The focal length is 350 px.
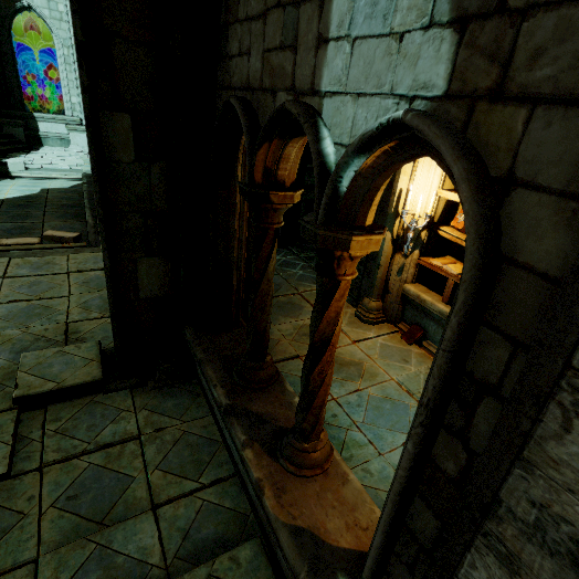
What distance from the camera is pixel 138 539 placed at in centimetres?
284

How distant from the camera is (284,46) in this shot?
217 centimetres

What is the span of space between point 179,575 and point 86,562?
26.4 inches

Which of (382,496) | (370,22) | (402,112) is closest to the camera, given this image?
(402,112)

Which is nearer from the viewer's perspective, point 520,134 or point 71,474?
point 520,134

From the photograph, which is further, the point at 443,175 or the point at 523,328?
the point at 443,175

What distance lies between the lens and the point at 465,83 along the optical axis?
45.7 inches

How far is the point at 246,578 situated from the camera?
253 centimetres

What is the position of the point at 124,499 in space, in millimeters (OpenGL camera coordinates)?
(-1383, -1786, -3135)

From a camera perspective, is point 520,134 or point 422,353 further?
point 422,353

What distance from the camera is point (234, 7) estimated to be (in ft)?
9.07

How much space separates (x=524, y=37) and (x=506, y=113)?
0.66 ft

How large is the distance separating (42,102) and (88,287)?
83.1 ft

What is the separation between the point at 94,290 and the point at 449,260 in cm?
588

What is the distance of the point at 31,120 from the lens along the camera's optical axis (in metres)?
18.1

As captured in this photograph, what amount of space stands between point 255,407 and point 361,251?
1924mm

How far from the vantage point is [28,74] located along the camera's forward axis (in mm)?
23534

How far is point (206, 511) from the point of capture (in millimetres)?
3085

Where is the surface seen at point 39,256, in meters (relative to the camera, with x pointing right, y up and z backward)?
(-4.75, 0.63, -7.16)

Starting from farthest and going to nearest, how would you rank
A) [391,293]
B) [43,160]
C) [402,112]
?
[43,160], [391,293], [402,112]

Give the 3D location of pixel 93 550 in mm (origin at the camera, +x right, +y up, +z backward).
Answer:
(-1439, -1940, -2763)

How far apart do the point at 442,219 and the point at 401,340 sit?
2.08m

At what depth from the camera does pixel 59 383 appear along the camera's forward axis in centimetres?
401
